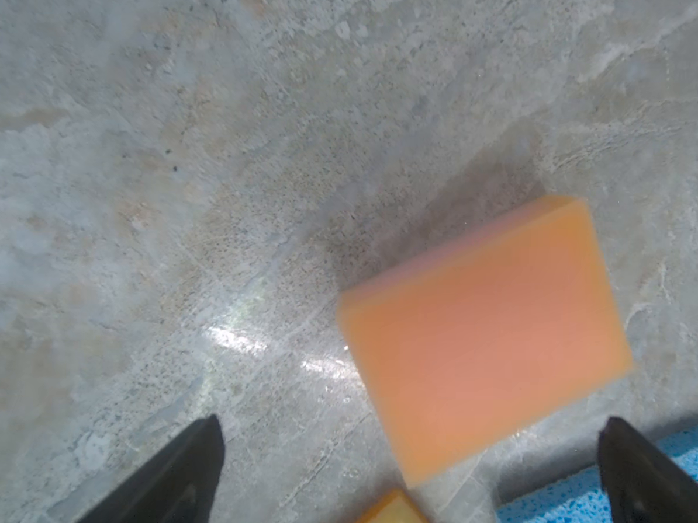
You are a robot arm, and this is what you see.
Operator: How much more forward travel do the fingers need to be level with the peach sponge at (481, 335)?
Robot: approx. 5.0cm
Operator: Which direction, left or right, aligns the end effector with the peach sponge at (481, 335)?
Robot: right
